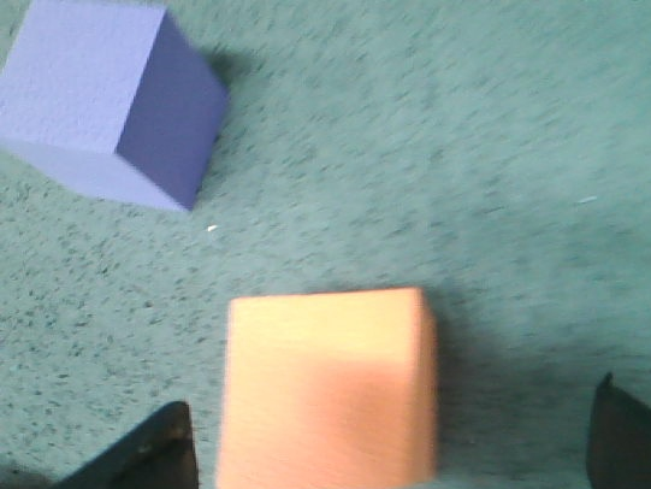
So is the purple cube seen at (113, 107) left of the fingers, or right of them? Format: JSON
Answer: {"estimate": "left"}
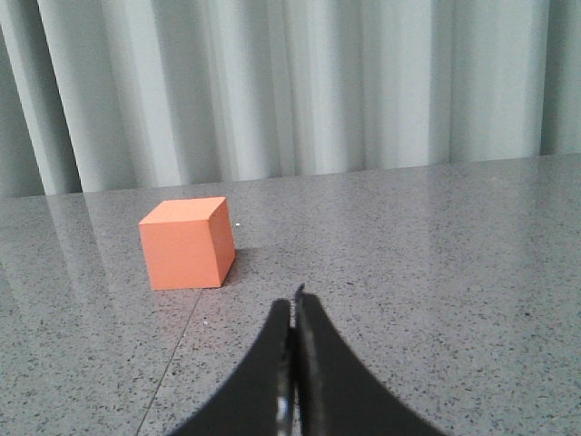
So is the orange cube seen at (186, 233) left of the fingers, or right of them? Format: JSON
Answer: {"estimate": "left"}
